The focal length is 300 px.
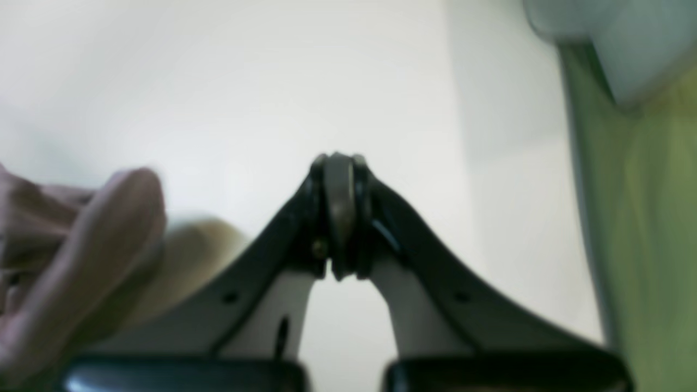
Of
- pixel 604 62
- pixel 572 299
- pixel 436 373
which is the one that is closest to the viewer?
pixel 436 373

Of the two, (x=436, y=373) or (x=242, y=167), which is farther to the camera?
(x=242, y=167)

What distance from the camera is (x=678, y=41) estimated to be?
269 mm

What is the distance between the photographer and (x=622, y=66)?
1.055 ft

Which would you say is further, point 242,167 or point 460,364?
point 242,167

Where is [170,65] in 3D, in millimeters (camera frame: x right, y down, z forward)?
(-195, -143, 323)

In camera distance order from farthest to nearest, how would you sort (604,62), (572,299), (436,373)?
(604,62), (572,299), (436,373)

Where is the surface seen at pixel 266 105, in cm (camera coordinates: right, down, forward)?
(-8.6, -9.4, 31.0)

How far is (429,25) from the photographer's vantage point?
0.366 metres

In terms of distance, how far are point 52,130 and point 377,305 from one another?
351 millimetres

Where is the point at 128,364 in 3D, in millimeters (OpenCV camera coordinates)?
(-29, 22, 39)

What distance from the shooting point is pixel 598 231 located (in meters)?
0.271

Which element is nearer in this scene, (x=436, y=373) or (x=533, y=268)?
(x=436, y=373)

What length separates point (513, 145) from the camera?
12.01 inches

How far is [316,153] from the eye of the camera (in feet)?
0.956

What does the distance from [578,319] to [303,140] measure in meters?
0.286

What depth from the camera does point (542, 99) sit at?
12.97 inches

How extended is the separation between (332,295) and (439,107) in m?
0.221

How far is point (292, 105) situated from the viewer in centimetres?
31.1

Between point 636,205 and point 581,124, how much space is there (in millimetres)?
95

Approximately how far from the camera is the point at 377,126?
0.306m

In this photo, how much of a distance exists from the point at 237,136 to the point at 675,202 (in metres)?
0.429

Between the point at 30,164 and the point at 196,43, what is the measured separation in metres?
0.200
